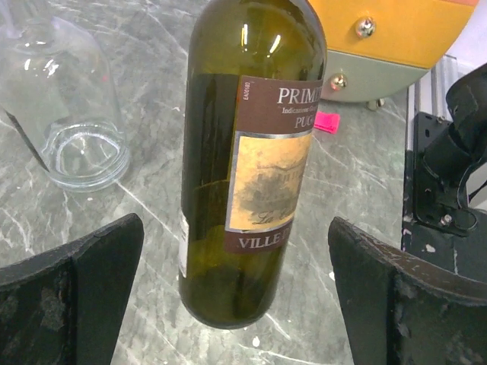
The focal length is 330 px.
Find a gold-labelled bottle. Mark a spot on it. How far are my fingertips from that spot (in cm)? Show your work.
Where the fingertips would meet: pixel (234, 223), depth ≈ 14.9 cm
Gold-labelled bottle: pixel (259, 49), depth ≈ 14.1 cm
Ahead = object depth − fingertip depth = 14.1 − 14.9 = -0.8 cm
Right of the fingertips ≈ 1.1 cm
Down from the fingertips ≈ -7.6 cm
Total distance = √(ahead² + right² + down²) = √((-0.8)² + 1.1² + (-7.6)²) = 7.7 cm
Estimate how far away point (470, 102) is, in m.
0.345
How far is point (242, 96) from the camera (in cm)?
14.5
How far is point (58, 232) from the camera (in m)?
0.328
